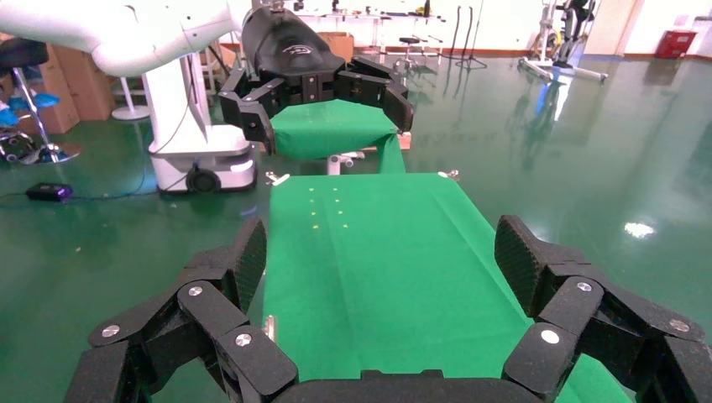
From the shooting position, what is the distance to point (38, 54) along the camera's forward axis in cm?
228.5

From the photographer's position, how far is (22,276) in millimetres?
1539

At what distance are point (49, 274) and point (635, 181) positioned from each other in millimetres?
3305

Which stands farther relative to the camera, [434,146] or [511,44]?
[511,44]

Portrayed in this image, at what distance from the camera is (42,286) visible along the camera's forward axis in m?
1.494

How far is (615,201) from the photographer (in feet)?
7.262

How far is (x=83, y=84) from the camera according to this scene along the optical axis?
272.8cm

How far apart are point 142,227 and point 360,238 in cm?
143.1

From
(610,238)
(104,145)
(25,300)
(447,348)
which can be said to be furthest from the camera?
(104,145)

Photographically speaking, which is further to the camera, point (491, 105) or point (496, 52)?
point (496, 52)

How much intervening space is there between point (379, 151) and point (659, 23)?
574.8 cm

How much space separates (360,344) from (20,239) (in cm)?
195.8

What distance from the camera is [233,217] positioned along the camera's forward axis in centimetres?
191.6

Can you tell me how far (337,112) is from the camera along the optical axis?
1.667 metres

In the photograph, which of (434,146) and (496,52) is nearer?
(434,146)

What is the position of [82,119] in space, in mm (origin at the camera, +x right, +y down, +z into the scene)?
(-2196, -685, 2888)

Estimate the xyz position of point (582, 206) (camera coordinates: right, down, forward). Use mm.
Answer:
(1342, 3, 2180)

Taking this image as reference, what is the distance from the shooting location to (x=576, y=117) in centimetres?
334.1

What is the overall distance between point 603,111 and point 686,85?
5.383 feet

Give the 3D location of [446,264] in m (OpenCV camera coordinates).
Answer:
(0.198, 0.132, 0.826)

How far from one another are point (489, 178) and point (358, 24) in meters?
2.765

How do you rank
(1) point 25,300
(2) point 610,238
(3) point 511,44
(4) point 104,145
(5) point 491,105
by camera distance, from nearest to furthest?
(1) point 25,300 < (2) point 610,238 < (4) point 104,145 < (5) point 491,105 < (3) point 511,44

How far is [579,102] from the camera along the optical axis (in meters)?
3.648
